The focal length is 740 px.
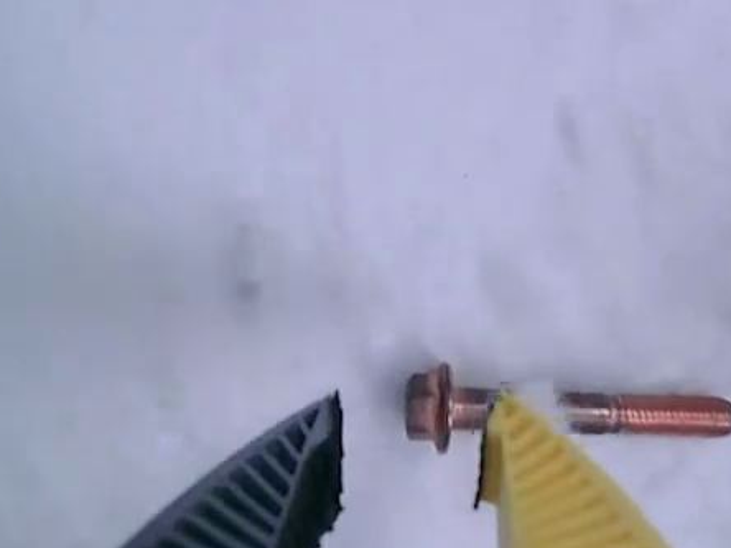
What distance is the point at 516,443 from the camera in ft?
0.377

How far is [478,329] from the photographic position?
6.74 inches

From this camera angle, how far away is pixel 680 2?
15.1cm

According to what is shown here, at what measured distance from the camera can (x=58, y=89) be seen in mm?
167

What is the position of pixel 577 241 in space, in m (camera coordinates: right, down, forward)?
(0.047, -0.007, 0.164)

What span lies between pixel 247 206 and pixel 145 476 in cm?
7.5

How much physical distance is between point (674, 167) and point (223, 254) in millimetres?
102

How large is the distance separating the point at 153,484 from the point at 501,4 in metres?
0.140

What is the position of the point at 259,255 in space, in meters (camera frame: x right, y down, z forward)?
(-0.024, -0.004, 0.171)

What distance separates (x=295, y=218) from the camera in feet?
0.553

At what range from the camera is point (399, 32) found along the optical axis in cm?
15.7

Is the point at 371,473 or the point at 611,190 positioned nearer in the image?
the point at 611,190

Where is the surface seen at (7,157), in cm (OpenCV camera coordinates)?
(-8.0, -2.6, 17.1)

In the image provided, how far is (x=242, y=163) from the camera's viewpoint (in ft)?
0.547

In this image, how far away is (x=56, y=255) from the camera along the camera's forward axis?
0.176m

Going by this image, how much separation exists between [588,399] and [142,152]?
11.4 cm

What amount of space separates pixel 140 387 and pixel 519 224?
0.098 metres

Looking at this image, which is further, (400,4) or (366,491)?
(366,491)

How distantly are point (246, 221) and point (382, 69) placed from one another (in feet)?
0.148

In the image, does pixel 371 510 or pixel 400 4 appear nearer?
pixel 400 4

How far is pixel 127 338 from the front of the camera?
0.588 ft
